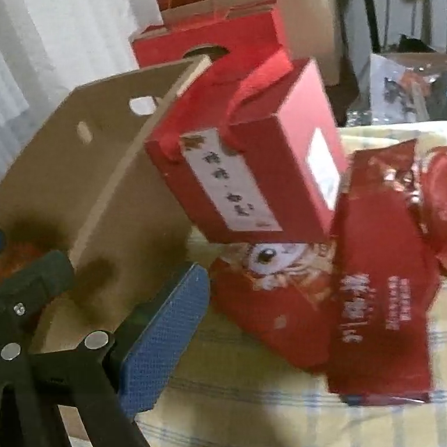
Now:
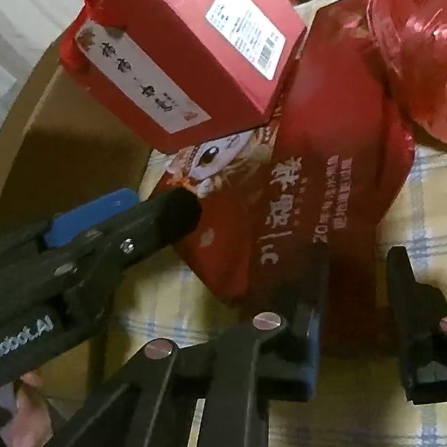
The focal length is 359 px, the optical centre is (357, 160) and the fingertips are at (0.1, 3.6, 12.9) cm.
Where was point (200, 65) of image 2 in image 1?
[296, 195]
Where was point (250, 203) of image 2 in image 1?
[317, 300]
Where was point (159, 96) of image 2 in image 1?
[242, 204]
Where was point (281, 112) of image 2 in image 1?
[337, 235]
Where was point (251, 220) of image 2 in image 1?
[323, 312]
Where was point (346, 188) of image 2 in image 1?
[406, 297]
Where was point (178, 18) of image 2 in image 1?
[295, 160]
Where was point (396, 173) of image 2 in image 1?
[432, 290]
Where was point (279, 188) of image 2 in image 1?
[351, 293]
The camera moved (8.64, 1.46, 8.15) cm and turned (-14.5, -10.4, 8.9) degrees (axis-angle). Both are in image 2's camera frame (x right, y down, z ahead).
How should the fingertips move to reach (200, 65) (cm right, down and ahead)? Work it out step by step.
In image 1: (296, 195)
Lens distortion: too large to triangulate
Depth by eye ≈ 17.6 cm
Right of the camera ≈ -8.5 cm
Down from the camera ≈ -5.2 cm
From the fingertips = (right, down, depth) - fingertips = (-8.5, -5.2, 17.6) - (0.1, 3.6, 12.9) = (-8.6, -8.8, 4.7) cm
Would the fingertips close on that exact spot? no
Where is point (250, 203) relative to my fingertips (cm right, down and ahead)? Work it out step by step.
In image 1: (317, 300)
Lens distortion: small
With the camera's turn undone = (317, 300) rotated by (14.5, 10.4, -8.9) degrees = (397, 202)
Disparity in x = 397 - 250 = 147 px
Pixels from centre = 397 - 357 = 40 px
Depth = (focal length × move right - pixels from centre × move ahead) / disparity = (359 × 8.64 - 40 × 8.15) / 147 = (3101.76 - 326) / 147 = 2775.76 / 147 = 18.9 cm
Right of the camera ≈ -5.8 cm
Down from the camera ≈ 2.3 cm
From the fingertips = (right, down, depth) - fingertips = (-5.8, 2.3, 18.9) - (0.1, 3.6, 12.9) = (-5.9, -1.3, 6.0) cm
Would the fingertips close on that exact spot? no
